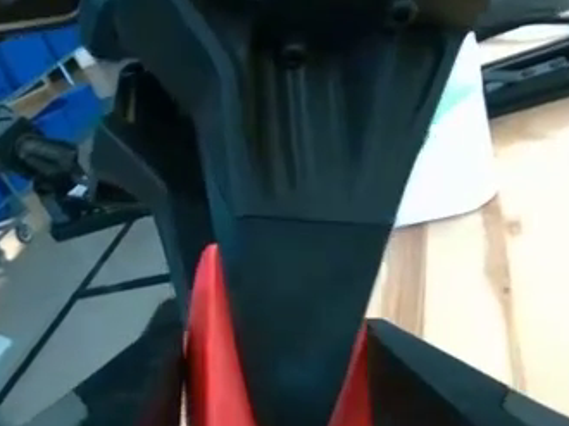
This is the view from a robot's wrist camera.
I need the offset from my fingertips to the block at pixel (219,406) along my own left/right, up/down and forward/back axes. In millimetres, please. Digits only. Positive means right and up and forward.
-10, -1, -19
